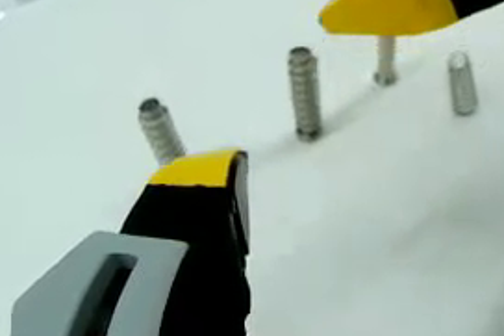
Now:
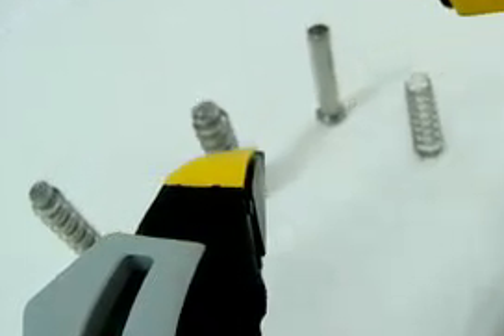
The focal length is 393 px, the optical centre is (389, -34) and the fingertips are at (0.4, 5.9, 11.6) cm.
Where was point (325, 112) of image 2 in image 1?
[381, 75]
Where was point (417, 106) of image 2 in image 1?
[457, 79]
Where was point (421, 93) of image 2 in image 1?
[460, 69]
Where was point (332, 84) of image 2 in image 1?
[393, 49]
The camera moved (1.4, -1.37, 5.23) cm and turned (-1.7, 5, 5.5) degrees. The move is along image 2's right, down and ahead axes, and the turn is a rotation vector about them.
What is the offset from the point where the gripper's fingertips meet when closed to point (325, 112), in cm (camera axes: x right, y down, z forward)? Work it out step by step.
Same point in image 1: (381, 75)
Lens distortion: too large to triangulate
Depth ≈ 20.2 cm
Right of the camera ≈ -3.5 cm
Down from the camera ≈ 7.9 cm
Offset = (right, down, depth) − fingertips = (-3.5, 7.9, 20.2) − (0.4, 5.9, 11.6) = (-3.9, 2.0, 8.6) cm
Would closing now pinch that exact spot? no
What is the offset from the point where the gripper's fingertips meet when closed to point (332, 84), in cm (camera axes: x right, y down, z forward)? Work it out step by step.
Same point in image 1: (393, 49)
Lens distortion: small
Corrected for the turn = (393, 49) rotated by (1.7, -5, -5.5) degrees = (366, 38)
Parallax in y = 38 − 84 = -46 px
Pixels from centre = 38 − (-34) = 72 px
Depth = (focal length × move down − pixels from centre × move ahead) ÷ parallax = (393 × (-1.37) − 72 × 5.23) ÷ (-46) = (-538.41 − 376.56) ÷ (-46) = -914.97 ÷ (-46) = 19.9 cm
Right of the camera ≈ -3.0 cm
Down from the camera ≈ 6.2 cm
Offset = (right, down, depth) − fingertips = (-3.0, 6.2, 19.9) − (0.4, 5.9, 11.6) = (-3.4, 0.3, 8.3) cm
Would closing now pinch that exact spot? no
